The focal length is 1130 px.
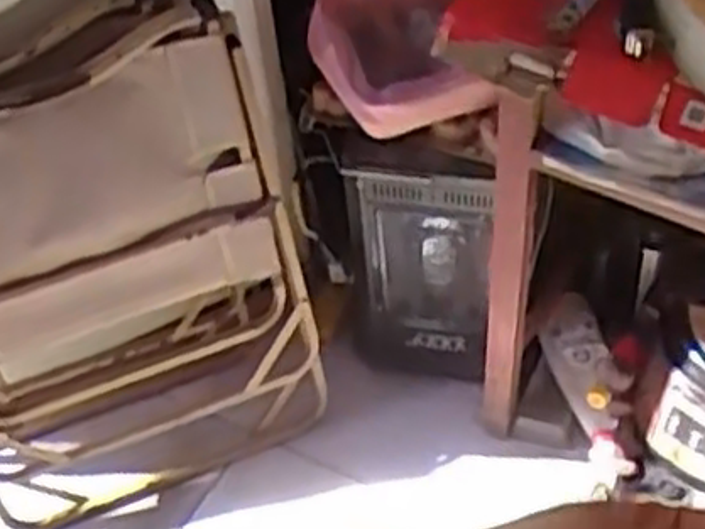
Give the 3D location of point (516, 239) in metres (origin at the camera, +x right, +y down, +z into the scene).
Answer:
(0.229, -0.035, 1.572)

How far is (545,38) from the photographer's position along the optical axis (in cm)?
114.0

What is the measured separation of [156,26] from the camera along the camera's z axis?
1.48 metres

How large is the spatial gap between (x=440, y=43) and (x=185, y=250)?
0.52 meters

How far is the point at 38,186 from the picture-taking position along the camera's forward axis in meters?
1.47

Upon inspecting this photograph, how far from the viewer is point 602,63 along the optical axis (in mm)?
1123

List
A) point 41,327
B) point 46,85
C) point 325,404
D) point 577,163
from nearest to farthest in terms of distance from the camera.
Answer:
point 577,163 → point 46,85 → point 41,327 → point 325,404

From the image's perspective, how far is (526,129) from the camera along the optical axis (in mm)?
1384

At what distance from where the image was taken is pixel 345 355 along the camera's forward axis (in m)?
1.93

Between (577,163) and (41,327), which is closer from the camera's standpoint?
(577,163)

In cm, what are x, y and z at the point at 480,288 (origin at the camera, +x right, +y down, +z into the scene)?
(19.1, 3.5, 167.2)

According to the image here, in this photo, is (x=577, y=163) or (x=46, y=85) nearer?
(x=577, y=163)

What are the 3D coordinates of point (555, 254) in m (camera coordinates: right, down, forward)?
(0.317, -0.016, 1.753)

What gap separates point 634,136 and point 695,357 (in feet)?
1.34

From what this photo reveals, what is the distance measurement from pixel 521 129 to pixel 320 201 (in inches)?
22.47

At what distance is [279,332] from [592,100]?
69.8 cm

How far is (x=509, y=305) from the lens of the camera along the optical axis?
1649 mm

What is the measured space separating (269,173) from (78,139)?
0.848 feet

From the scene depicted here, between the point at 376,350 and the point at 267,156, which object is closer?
the point at 267,156

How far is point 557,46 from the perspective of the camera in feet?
3.73

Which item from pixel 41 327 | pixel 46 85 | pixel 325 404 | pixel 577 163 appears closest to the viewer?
pixel 577 163

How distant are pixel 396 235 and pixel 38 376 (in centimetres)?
61.6

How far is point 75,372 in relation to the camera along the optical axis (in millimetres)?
1801
